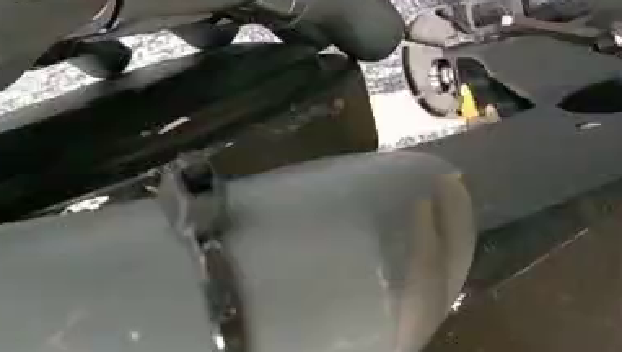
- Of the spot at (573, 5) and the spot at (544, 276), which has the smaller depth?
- The spot at (544, 276)
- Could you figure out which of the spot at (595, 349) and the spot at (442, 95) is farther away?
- The spot at (442, 95)
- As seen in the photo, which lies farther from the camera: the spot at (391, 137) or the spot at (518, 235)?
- The spot at (391, 137)
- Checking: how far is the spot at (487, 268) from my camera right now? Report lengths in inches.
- 4.9 inches
